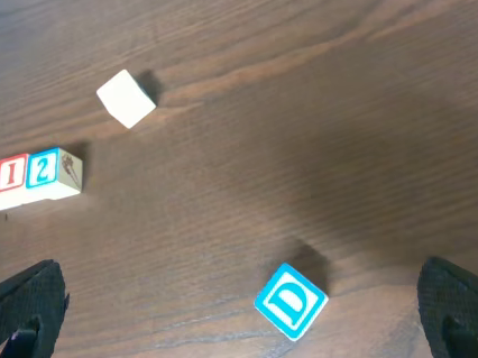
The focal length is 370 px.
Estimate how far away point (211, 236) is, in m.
0.256
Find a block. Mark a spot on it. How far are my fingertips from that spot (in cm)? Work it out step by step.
Where the fingertips would meet: at (234, 288), depth ≈ 9.5 cm
Block: at (290, 302), depth ≈ 19.9 cm
Forward = object depth - fingertip depth = 19.9 - 9.5 = 10.4 cm
Right of the fingertips ≈ 3.0 cm
Down from the fingertips ≈ 4.6 cm
Distance = √(forward² + right² + down²) = √(10.4² + 3.0² + 4.6²) = 11.8 cm
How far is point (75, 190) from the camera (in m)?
0.293
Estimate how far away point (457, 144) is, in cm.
23.4
